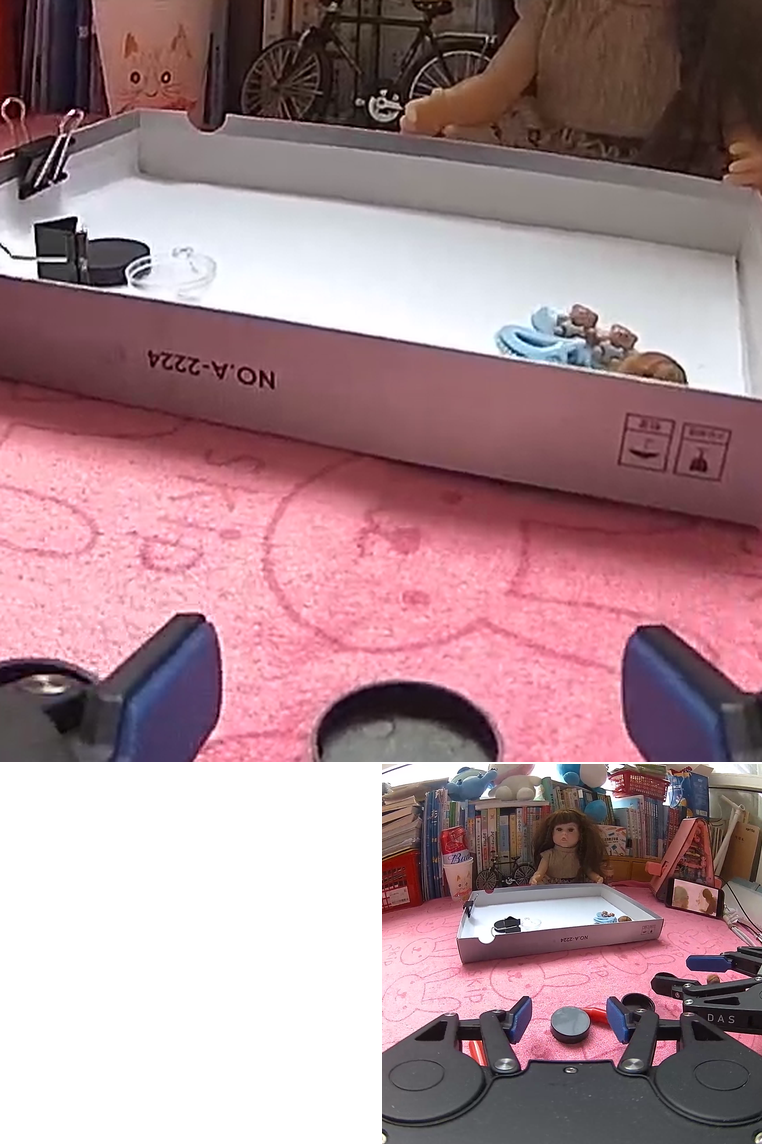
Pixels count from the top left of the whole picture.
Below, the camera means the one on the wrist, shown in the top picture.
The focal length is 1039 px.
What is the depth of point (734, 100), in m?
0.47
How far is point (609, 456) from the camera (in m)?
0.25
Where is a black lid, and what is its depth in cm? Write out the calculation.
Position in the image: (405, 755)
Edge pixels: (311, 761), (500, 761)
Size in pixels = 500 − 311 = 189 px
True size ≈ 3.3 cm
Depth = focal length × true size ÷ size in pixels = 1039 × 3.3 ÷ 189 = 18.1 cm
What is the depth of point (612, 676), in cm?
20.3
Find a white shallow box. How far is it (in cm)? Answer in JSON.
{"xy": [305, 383], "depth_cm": 26.4}
